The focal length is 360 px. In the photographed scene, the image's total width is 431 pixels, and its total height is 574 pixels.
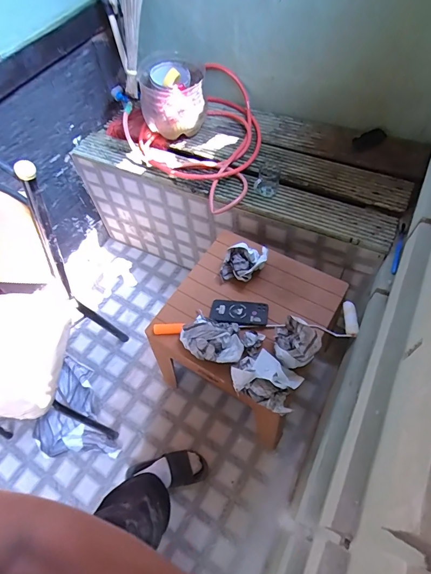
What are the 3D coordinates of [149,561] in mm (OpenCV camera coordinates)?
(-70, 293, 382)

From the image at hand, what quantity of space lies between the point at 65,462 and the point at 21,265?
773 millimetres

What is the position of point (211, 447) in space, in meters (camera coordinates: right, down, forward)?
(-0.013, 0.603, 1.348)

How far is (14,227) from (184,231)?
72.5 cm

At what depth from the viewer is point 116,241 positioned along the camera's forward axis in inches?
75.26

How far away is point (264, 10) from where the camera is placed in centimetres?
108.4

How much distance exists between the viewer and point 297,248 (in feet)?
4.123

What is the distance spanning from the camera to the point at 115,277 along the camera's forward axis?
1.769 meters

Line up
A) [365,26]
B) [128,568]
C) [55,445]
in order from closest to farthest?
[128,568]
[365,26]
[55,445]

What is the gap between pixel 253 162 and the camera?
127.2 centimetres

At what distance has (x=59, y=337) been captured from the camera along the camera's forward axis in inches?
42.35

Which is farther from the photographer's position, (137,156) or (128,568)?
(137,156)

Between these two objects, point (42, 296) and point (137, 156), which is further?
point (137, 156)

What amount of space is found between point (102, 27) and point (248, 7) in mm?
511

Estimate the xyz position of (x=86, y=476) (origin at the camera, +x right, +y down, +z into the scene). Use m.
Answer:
(-0.473, 0.692, 1.312)

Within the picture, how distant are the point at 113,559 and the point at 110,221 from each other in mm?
1590

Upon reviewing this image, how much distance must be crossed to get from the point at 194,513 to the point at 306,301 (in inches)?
32.45

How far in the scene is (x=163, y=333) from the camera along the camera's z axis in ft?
3.486

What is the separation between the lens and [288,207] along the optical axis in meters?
1.181

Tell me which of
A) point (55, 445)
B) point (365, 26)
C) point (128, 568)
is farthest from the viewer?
point (55, 445)

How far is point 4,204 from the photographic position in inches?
33.35

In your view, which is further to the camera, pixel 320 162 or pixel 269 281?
pixel 320 162

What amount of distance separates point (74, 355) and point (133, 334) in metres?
0.258
